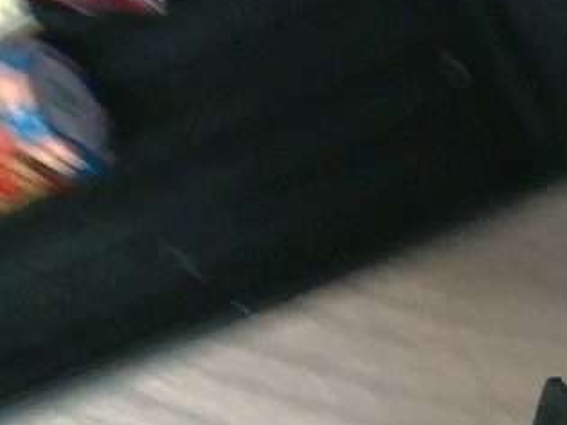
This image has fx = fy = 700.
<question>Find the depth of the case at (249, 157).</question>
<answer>7.9 in</answer>
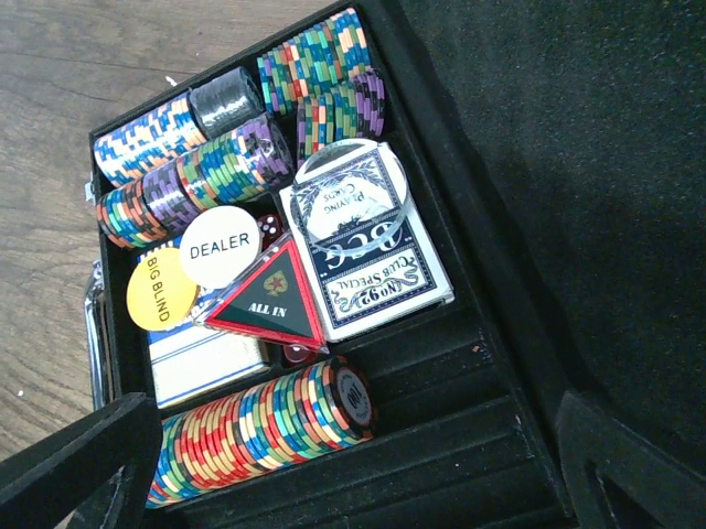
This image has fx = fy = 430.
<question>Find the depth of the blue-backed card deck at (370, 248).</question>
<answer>8.3 in</answer>
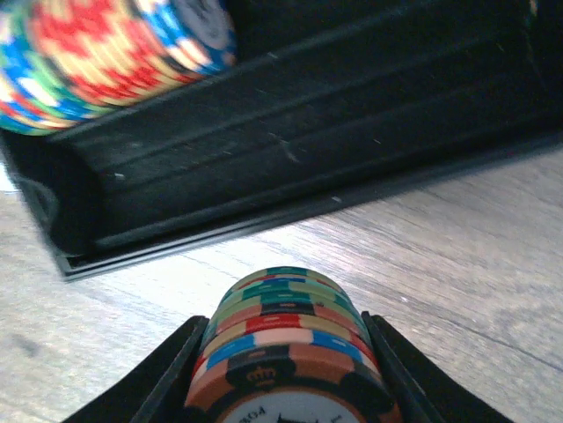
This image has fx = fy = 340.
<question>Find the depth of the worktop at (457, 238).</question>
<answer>5.7 in</answer>
